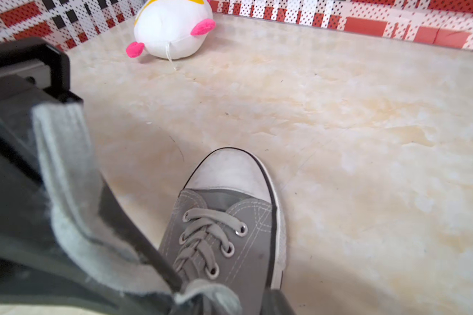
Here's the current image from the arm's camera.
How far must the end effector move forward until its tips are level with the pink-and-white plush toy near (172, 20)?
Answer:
13.4 inches from the fingertips.
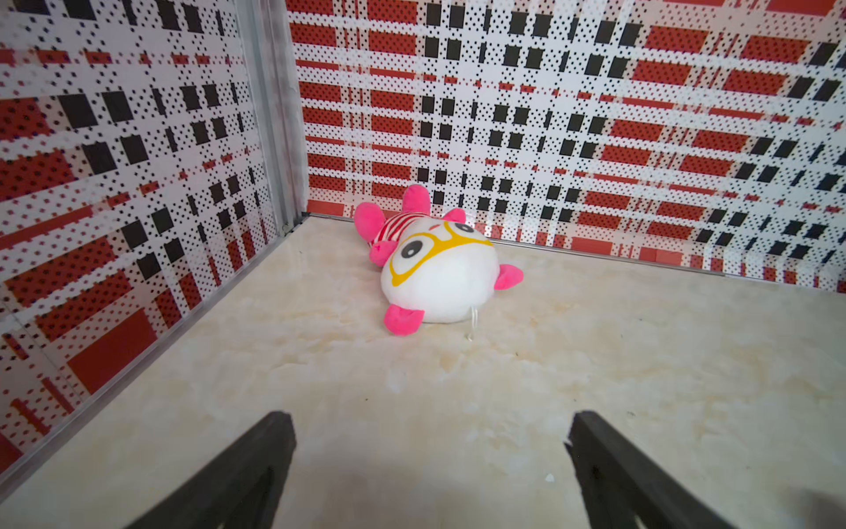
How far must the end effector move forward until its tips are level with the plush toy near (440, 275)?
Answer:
6.8 inches from the fingertips.
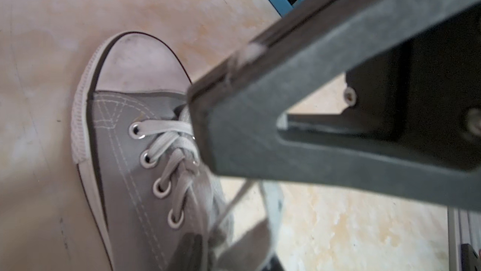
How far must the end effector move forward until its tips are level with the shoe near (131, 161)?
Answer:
1.6 inches from the fingertips.
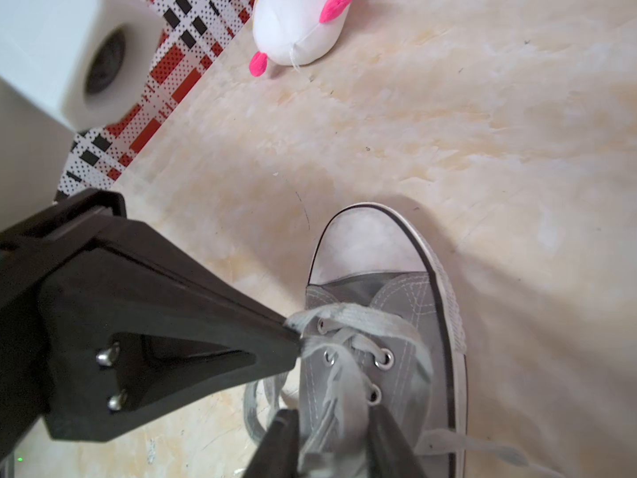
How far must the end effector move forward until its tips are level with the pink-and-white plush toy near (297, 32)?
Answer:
12.2 inches from the fingertips.
